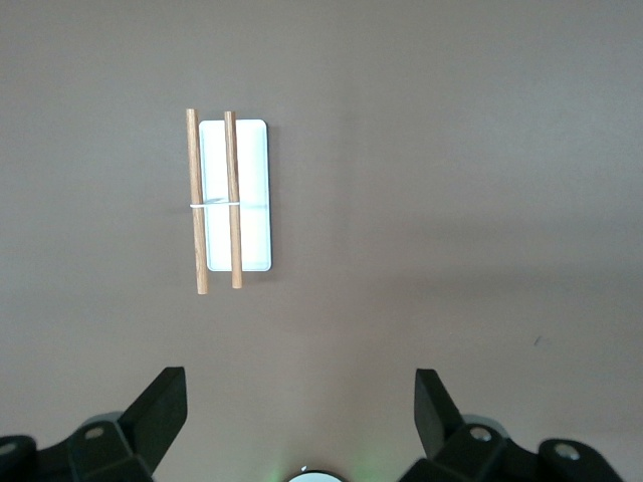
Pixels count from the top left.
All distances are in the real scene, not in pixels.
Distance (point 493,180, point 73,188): 68.2cm
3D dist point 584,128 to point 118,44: 73.4cm
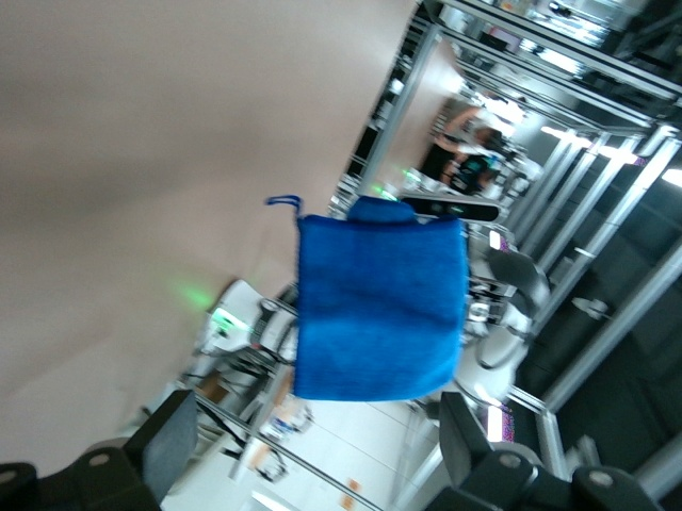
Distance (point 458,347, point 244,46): 58.2cm
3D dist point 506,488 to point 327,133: 122.2cm
